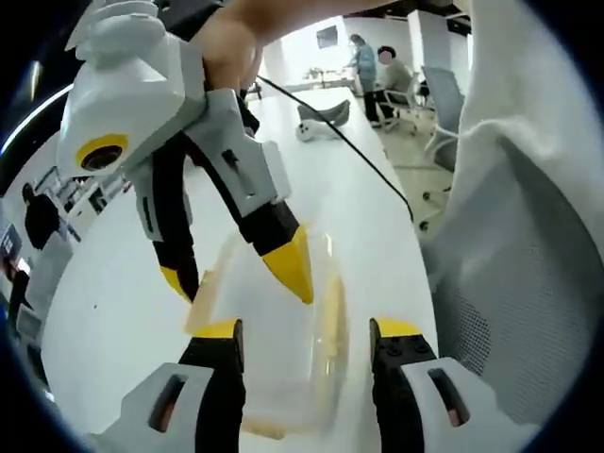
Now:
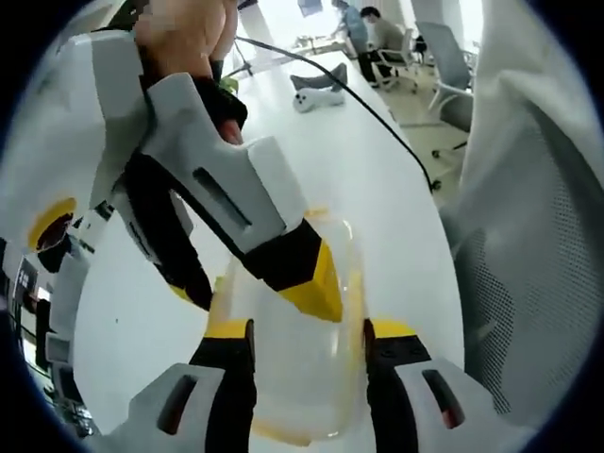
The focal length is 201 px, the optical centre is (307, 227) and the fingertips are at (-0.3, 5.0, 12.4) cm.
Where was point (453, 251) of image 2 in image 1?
[431, 278]
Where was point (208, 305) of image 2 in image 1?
[193, 296]
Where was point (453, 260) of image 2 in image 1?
[430, 285]
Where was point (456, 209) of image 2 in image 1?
[434, 239]
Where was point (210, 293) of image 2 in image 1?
[197, 284]
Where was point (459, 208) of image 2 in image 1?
[437, 236]
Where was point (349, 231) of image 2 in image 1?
[329, 243]
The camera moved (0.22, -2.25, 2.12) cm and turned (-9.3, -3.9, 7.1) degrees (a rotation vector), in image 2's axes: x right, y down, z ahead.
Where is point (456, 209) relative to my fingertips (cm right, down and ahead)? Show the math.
In image 1: (434, 239)
Lens distortion: too large to triangulate
Depth by eye ≈ 18.4 cm
Right of the camera ≈ 17.2 cm
Down from the camera ≈ -2.0 cm
From the fingertips = (right, down, depth) − fingertips = (17.2, -2.0, 18.4) − (-0.3, 5.0, 12.4) = (17.5, -7.0, 6.0) cm
If I closed now, would that point be between the fingertips? no
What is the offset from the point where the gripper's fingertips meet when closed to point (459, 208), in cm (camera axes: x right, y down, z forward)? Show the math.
In image 1: (437, 236)
Lens distortion: too large to triangulate
Depth by eye ≈ 17.9 cm
Right of the camera ≈ 17.2 cm
Down from the camera ≈ -2.2 cm
From the fingertips = (right, down, depth) − fingertips = (17.2, -2.2, 17.9) − (-0.3, 5.0, 12.4) = (17.5, -7.2, 5.5) cm
If I closed now, would that point be between the fingertips? no
